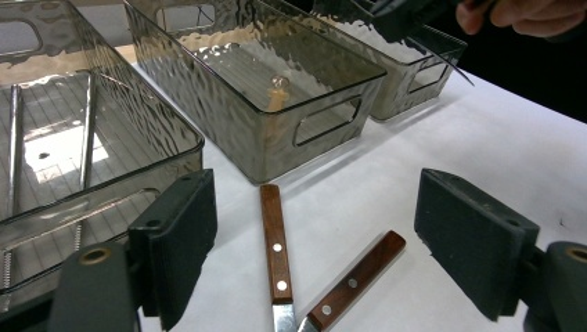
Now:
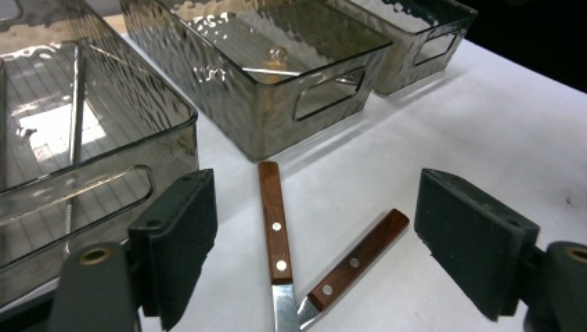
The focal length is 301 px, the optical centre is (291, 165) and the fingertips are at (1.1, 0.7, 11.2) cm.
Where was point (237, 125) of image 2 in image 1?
[240, 150]
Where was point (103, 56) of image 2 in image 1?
[115, 84]
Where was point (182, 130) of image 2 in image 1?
[188, 156]
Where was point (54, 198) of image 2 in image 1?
[66, 220]
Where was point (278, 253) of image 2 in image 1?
[279, 273]
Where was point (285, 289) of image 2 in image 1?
[286, 309]
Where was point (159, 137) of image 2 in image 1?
[167, 162]
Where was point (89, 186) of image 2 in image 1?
[101, 208]
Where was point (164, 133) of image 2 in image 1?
[172, 159]
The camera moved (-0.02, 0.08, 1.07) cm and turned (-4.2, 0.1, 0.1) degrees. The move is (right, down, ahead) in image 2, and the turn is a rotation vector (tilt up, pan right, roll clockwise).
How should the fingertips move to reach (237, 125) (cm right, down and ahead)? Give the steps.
In image 1: (240, 150)
Lens distortion: small
Without the rotation = (240, 150) rotated by (4.2, -0.1, -0.1) degrees = (239, 128)
Disparity in y = 128 − 125 = 3 px, too small to triangulate
Depth ≈ 23.8 cm
Right of the camera = (x − centre x) × depth ÷ focal length = (237 − 291) × 23.8 ÷ 301 = -4.3 cm
Down from the camera = (y − centre y) × depth ÷ focal length = (125 − 165) × 23.8 ÷ 301 = -3.2 cm
From the fingertips = (right, down, depth) − fingertips = (-4.3, -3.2, 23.8) − (1.1, 0.7, 11.2) = (-5.4, -3.9, 12.6) cm
Between the fingers? no
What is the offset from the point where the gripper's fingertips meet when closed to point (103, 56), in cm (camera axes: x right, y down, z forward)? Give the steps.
In image 1: (115, 84)
Lens distortion: small
Without the rotation = (115, 84) rotated by (4.2, -0.1, -0.1) degrees = (110, 60)
Disparity in x = 110 − 103 = 7 px, too small to triangulate
Depth ≈ 25.8 cm
Right of the camera ≈ -16.4 cm
Down from the camera ≈ -9.5 cm
From the fingertips = (right, down, depth) − fingertips = (-16.4, -9.5, 25.8) − (1.1, 0.7, 11.2) = (-17.5, -10.2, 14.6) cm
Between the fingers? no
